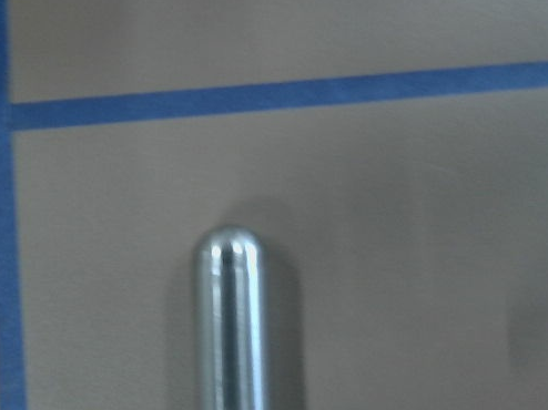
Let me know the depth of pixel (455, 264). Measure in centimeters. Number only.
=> 18.2
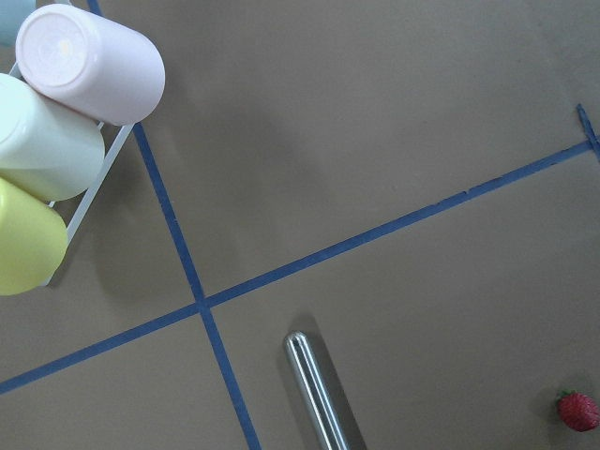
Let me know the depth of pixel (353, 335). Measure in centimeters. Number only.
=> 39.3
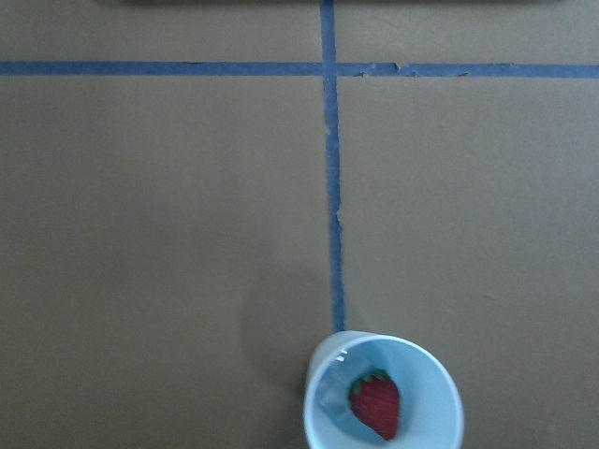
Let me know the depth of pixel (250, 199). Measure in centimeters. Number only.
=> 30.0
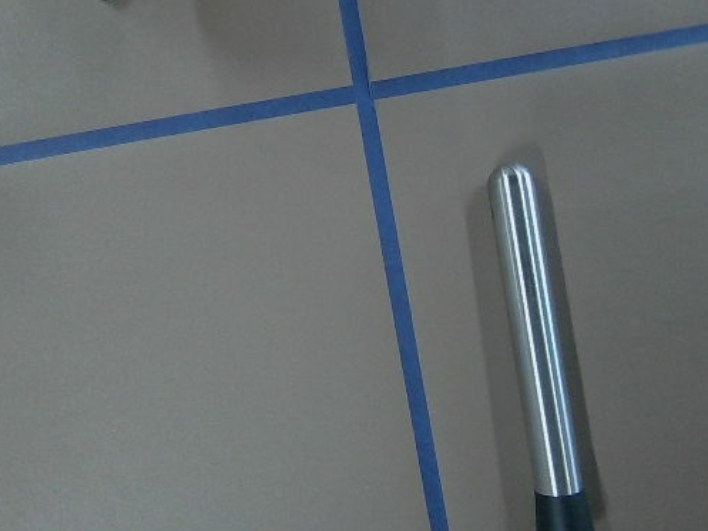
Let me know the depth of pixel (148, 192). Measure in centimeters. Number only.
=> 35.7
